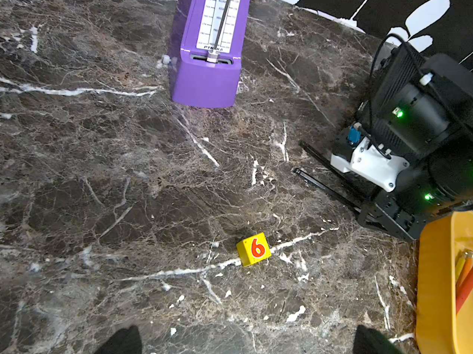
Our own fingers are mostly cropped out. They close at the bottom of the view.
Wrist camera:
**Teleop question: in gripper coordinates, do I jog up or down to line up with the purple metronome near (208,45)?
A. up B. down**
A. up

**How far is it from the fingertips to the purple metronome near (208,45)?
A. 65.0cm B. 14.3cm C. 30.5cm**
C. 30.5cm

